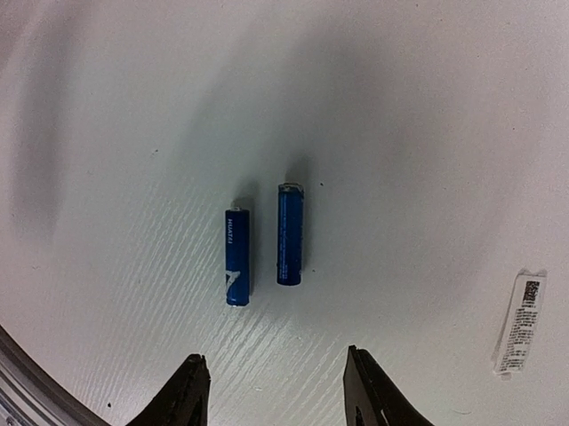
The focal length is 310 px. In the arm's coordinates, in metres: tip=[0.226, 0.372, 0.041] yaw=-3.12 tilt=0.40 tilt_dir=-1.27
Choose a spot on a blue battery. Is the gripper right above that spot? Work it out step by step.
Blue battery: at (291, 193)
Going straight down, the gripper lands at: (286, 317)
Error right in the image ≈ 0.003 m
Error up in the image ≈ 0.057 m
Image right, in the arm's axes = (cos(yaw), sin(yaw)) = (cos(-3.12), sin(-3.12)) = (-1.000, -0.022)
Image up, in the arm's axes = (-sin(yaw), cos(yaw)) = (0.022, -1.000)
Move = error right × image right + error up × image up = 0.003 × (-1.000, -0.022) + 0.057 × (0.022, -1.000) = (-0.002, -0.057) m
Goal = tip + move = (0.226, 0.372) + (-0.002, -0.057) = (0.224, 0.315) m
Distance to move = √((-0.002)² + (-0.057)²) = 0.057 m
Lined up (within 0.02 m)? 0.057 ≥ 0.02, so no
